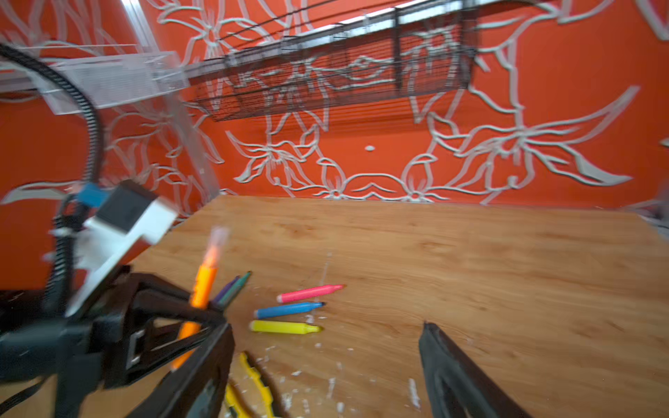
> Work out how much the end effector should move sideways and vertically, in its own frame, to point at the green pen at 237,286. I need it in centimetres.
17.6 centimetres to the left; 26.5 centimetres down
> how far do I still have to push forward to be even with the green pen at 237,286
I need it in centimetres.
28.9 centimetres
